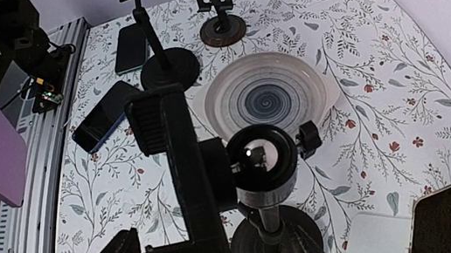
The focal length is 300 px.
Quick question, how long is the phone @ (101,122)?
Approximately 0.146 m.
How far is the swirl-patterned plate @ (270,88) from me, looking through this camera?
Approximately 0.458 m.
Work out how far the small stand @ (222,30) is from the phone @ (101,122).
Looks like 0.285 m.
